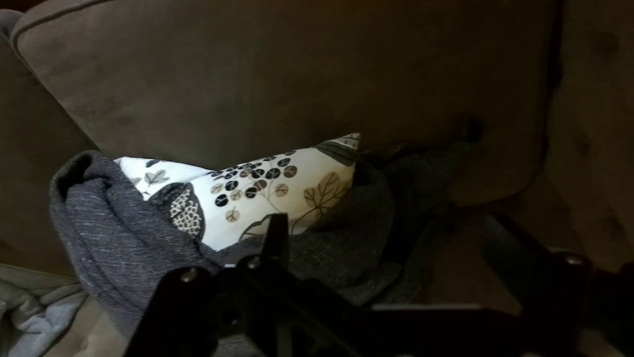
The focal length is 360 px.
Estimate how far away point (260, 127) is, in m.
0.60
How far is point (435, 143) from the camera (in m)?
0.62
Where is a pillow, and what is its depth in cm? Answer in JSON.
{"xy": [219, 204], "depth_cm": 55.6}
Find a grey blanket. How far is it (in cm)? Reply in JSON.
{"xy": [126, 247], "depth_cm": 55.0}
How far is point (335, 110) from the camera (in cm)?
58.6
